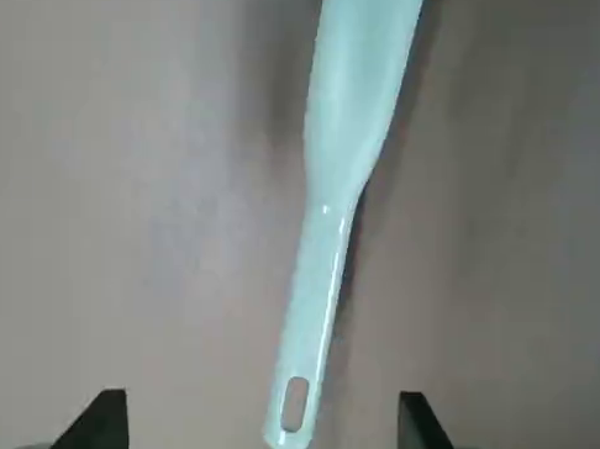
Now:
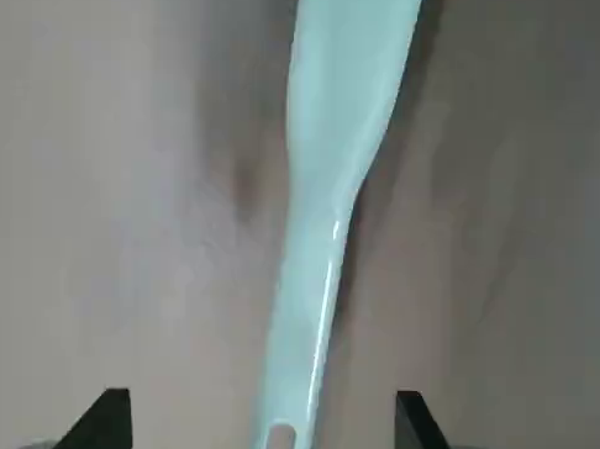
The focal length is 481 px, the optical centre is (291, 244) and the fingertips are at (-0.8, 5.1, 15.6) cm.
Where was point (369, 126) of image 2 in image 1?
[373, 137]
